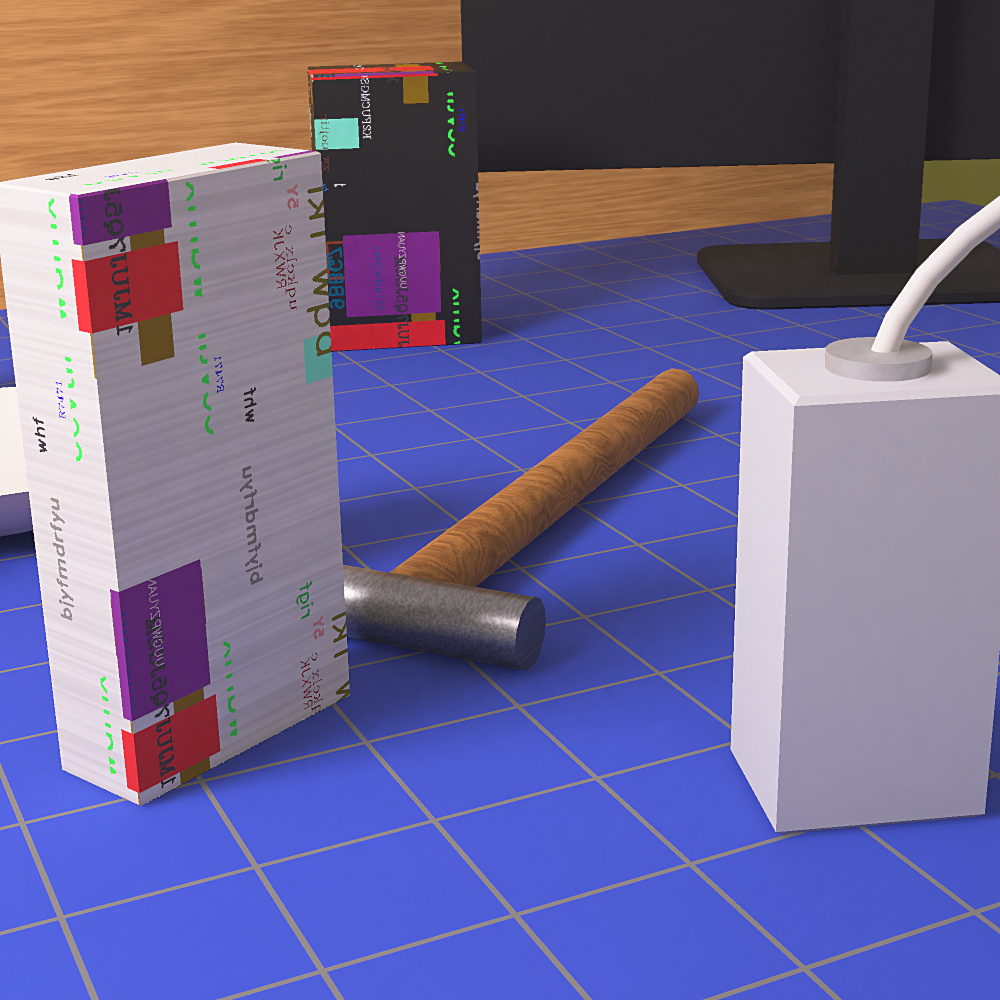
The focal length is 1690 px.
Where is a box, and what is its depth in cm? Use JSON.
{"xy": [179, 454], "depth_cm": 50.3}
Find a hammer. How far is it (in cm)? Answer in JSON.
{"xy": [497, 535], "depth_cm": 67.7}
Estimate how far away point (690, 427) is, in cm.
87.3
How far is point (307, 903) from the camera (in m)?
0.47
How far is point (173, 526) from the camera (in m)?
0.51
